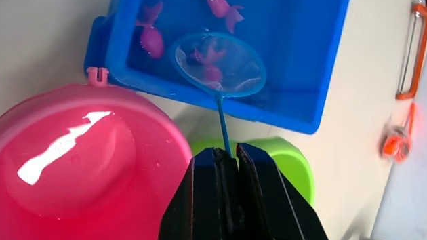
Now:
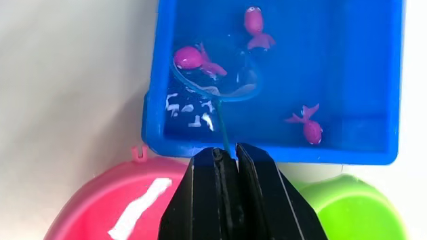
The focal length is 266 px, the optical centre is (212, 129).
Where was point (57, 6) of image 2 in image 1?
out of view
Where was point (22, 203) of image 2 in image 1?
out of view
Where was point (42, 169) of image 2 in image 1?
out of view
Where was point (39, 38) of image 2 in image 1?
out of view
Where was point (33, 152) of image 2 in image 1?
out of view
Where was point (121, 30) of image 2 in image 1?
out of view
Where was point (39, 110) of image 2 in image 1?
out of view
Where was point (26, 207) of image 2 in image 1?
out of view
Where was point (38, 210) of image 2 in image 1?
out of view
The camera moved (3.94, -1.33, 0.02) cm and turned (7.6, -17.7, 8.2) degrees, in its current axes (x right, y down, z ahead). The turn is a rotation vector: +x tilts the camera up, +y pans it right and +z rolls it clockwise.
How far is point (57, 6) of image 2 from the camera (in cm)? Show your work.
Match in image 1: out of view, so can't triangulate
Estimated depth ≈ 22.6 cm
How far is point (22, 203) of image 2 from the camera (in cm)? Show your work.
Match in image 1: out of view, so can't triangulate
Estimated depth ≈ 22.0 cm
